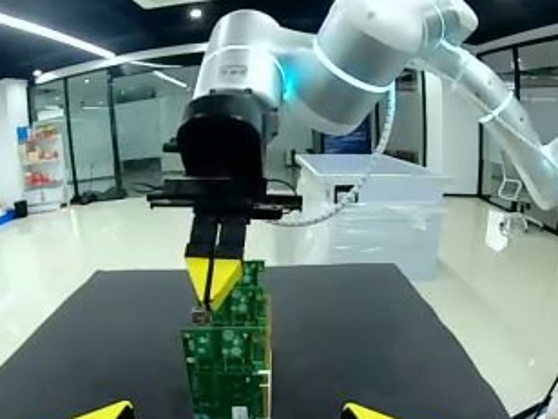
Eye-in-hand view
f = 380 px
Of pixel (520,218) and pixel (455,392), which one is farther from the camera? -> pixel (520,218)
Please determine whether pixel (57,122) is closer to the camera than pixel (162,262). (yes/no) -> no
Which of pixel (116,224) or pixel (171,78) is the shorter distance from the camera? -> pixel (116,224)
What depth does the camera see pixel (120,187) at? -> 5.42 meters
